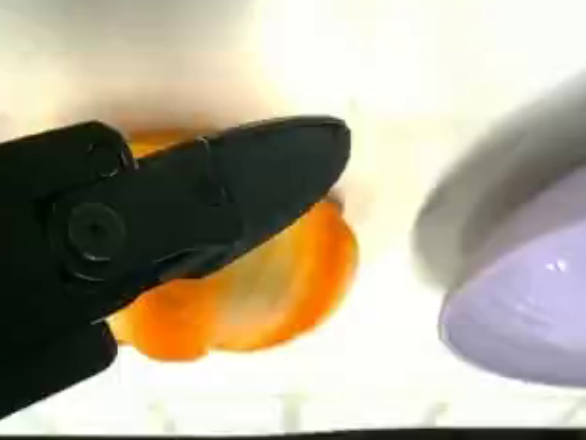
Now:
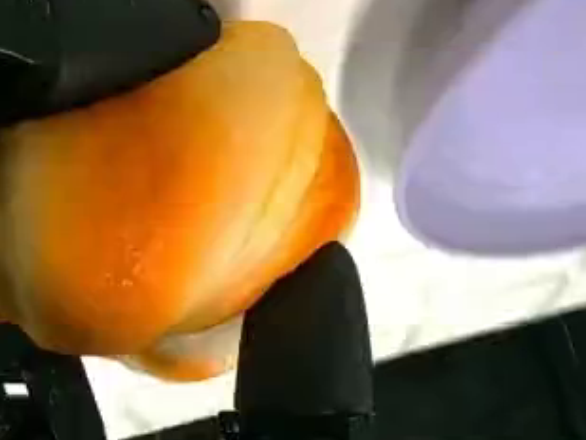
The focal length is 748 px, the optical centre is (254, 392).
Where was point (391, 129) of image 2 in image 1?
[453, 259]
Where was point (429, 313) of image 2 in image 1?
[454, 401]
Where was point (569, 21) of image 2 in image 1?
out of view
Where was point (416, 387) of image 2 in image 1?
out of view
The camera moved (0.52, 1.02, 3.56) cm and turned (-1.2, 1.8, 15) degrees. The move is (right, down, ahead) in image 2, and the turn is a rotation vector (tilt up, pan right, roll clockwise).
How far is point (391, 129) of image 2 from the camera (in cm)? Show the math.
Match in image 1: (453, 259)
Lens distortion: small
With the camera's turn undone = (453, 259) rotated by (1.2, -1.8, -15) degrees = (386, 200)
Parallax in y = 200 - 129 = 71 px
Pixels from centre = 200 - 392 = -192 px
Depth = (focal length · move down - pixels from centre · move ahead) / parallax = (748 · 1.02 - (-192) · 3.56) / 71 = (762.96 - (-683.52)) / 71 = 1446.48 / 71 = 20.4 cm
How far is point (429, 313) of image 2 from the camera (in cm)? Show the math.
Match in image 1: (454, 401)
Lens distortion: small
With the camera's turn undone = (454, 401) rotated by (1.2, -1.8, -15) degrees = (423, 337)
Parallax in y = 337 - 313 = 24 px
Pixels from centre = 337 - 392 = -55 px
Depth = (focal length · move down - pixels from centre · move ahead) / parallax = (748 · 1.02 - (-55) · 3.56) / 24 = (762.96 - (-195.8)) / 24 = 958.76 / 24 = 39.9 cm
